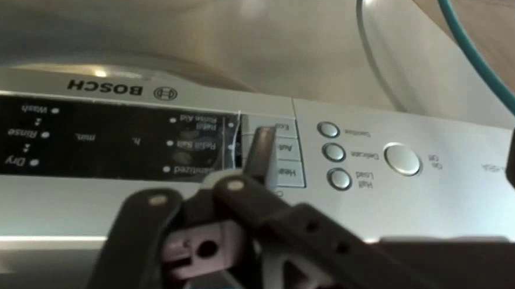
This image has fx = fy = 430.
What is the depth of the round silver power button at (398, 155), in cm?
23.1
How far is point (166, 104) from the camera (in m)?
0.219
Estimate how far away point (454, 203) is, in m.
0.223
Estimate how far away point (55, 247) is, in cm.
15.9
